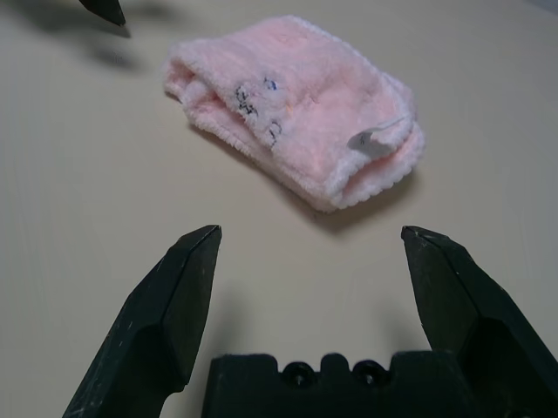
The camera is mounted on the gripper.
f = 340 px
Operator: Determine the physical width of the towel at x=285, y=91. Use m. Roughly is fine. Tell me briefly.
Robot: The true width of the towel at x=285, y=91 is 0.16 m.
